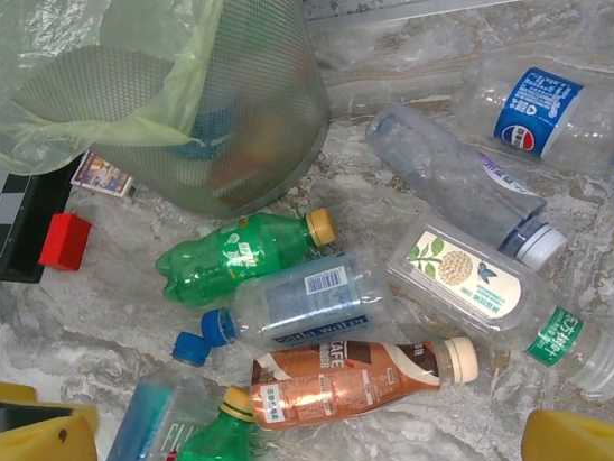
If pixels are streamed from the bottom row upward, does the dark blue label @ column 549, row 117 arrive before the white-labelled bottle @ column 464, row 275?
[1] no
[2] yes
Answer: 1
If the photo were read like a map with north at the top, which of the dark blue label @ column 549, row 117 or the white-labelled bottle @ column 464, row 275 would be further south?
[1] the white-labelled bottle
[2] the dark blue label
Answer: 1
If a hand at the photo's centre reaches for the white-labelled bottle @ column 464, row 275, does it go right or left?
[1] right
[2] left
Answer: 1
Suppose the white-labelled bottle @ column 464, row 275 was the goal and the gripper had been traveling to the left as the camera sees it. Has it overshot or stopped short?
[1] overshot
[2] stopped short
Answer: 1
